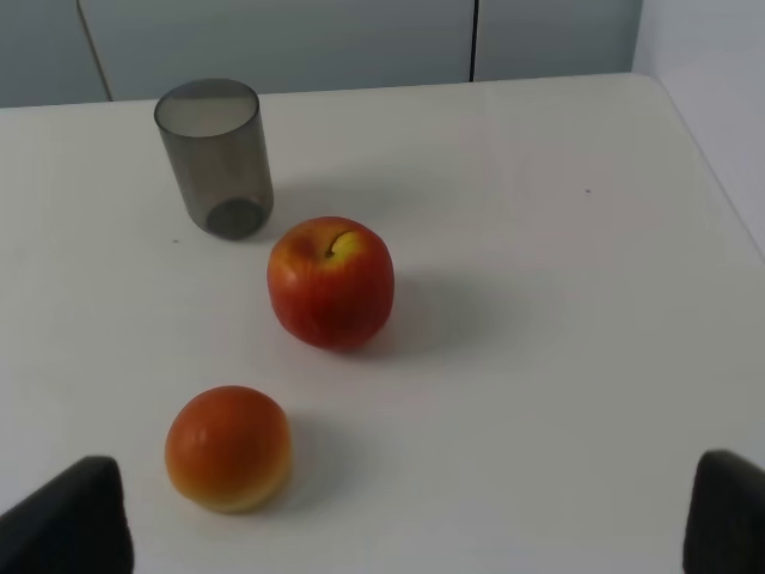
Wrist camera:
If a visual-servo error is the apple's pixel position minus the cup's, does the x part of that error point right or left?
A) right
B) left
A)
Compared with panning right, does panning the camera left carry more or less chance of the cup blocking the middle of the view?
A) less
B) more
B)
